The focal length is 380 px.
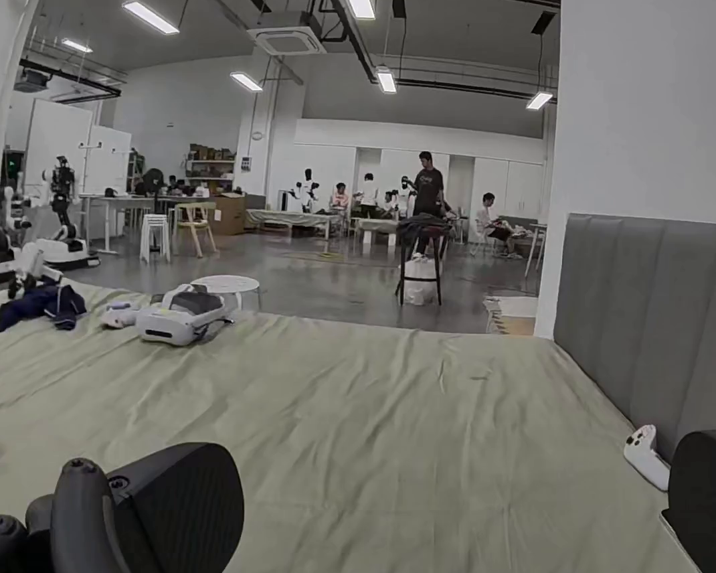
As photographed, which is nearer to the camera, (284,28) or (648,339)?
(648,339)

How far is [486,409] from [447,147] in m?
7.17

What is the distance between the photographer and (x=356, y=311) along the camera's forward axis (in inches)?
124.11

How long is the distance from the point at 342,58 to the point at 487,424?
27.876 ft

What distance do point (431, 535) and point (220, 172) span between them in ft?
28.23

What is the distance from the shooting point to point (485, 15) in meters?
6.07

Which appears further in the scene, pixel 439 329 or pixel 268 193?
pixel 268 193

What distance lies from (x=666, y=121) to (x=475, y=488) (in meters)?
0.76

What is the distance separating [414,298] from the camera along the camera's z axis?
3276 millimetres

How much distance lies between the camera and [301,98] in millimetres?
7616

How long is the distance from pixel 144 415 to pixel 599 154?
4.054 feet

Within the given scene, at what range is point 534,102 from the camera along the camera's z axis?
646.5cm

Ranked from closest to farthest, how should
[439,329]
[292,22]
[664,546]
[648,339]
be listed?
[664,546], [648,339], [439,329], [292,22]

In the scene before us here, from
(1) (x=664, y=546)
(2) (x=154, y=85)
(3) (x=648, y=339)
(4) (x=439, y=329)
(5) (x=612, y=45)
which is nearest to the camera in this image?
(1) (x=664, y=546)

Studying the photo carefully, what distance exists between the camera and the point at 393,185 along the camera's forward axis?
23.977 ft

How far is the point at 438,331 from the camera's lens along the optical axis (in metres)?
2.70

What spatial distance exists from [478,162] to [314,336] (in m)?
6.79

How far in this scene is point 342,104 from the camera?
742.5 cm

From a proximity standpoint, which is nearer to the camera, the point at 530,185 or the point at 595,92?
the point at 595,92

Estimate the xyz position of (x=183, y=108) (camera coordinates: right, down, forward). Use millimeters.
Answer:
(-4303, -3923, 7847)

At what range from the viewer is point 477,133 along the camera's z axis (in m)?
6.86

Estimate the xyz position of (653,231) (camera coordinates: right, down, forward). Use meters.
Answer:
(0.513, -0.090, 0.523)

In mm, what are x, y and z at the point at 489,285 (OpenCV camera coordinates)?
(1564, -1, 4371)
